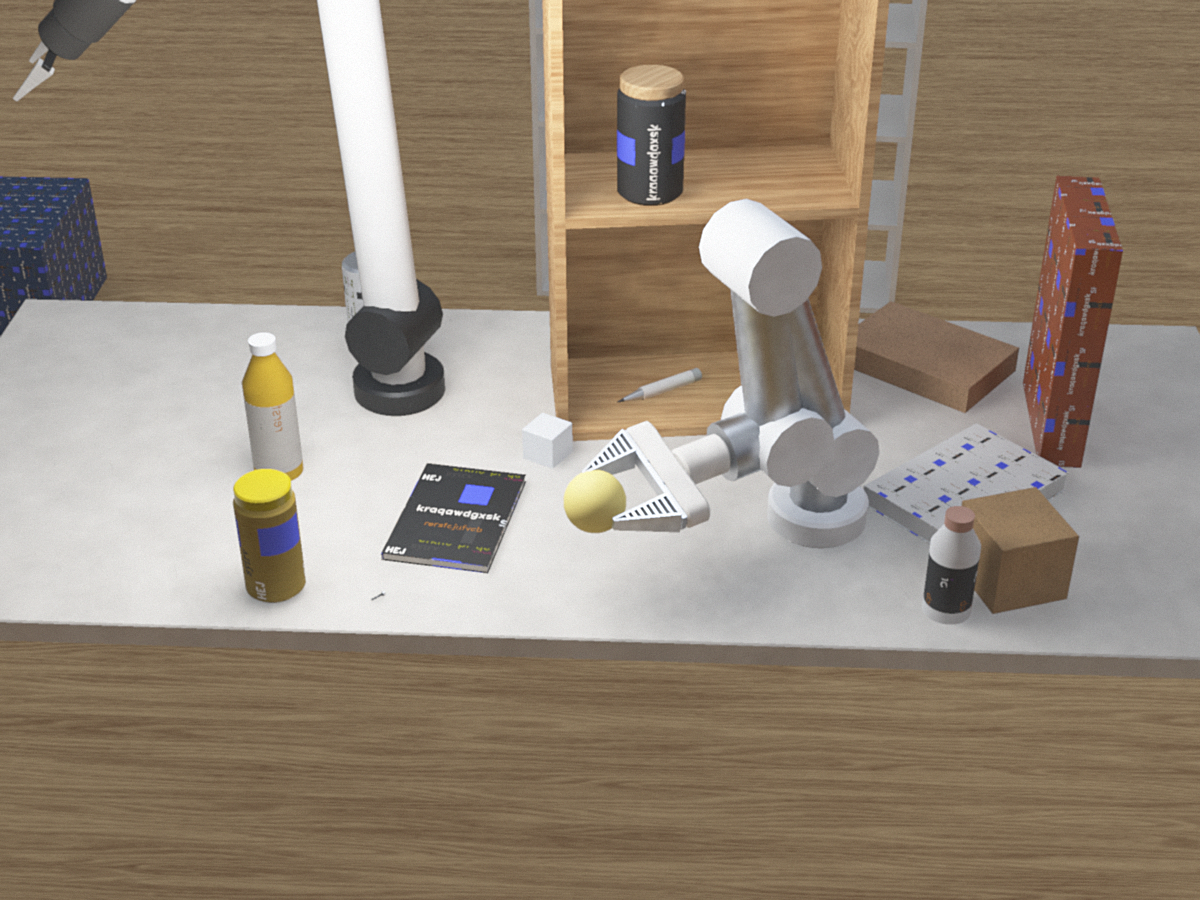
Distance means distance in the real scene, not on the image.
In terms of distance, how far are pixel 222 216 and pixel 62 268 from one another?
0.66m

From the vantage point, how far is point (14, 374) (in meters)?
2.23

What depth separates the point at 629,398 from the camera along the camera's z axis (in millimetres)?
2133

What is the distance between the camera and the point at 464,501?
197.2 centimetres

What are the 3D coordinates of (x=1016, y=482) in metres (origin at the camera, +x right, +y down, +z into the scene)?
(0.486, 0.038, 1.974)

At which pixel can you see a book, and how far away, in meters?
(455,518), 1.945 meters

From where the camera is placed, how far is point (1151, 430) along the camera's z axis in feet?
6.93

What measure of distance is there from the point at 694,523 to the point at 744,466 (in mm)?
92

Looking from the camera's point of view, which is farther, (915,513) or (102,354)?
(102,354)

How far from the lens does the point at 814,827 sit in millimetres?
2632

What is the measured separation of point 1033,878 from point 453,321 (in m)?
1.20

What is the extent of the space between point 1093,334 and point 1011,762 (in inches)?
40.76

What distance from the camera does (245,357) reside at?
2.26m

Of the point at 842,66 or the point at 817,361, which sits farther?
the point at 842,66

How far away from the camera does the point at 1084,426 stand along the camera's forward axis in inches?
79.11

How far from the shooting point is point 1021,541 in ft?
5.84

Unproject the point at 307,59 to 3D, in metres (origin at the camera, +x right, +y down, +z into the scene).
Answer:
(-0.914, -1.220, 5.289)

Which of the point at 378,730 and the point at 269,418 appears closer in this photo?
the point at 269,418
